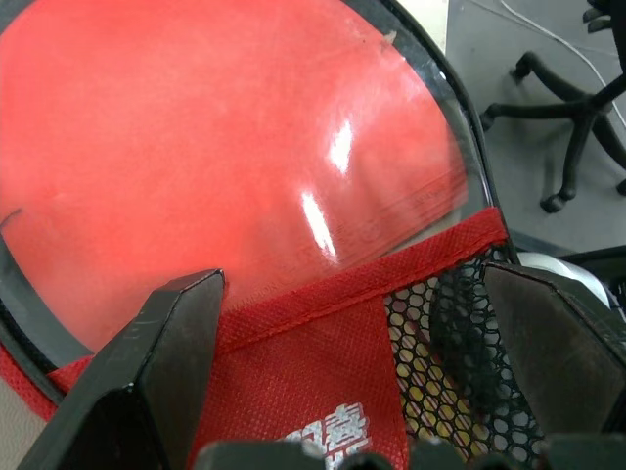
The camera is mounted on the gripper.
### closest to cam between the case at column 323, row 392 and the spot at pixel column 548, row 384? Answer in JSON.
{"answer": "spot at pixel column 548, row 384"}

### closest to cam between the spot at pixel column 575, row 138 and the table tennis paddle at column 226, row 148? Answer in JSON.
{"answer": "table tennis paddle at column 226, row 148"}

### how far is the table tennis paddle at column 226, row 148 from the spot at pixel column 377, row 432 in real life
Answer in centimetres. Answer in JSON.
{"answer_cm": 9.1}

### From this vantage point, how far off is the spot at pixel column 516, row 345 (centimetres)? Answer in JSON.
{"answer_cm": 8.9}

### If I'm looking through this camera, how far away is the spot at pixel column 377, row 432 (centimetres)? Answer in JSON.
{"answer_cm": 9.9}

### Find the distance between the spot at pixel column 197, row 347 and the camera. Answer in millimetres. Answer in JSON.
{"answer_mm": 83}

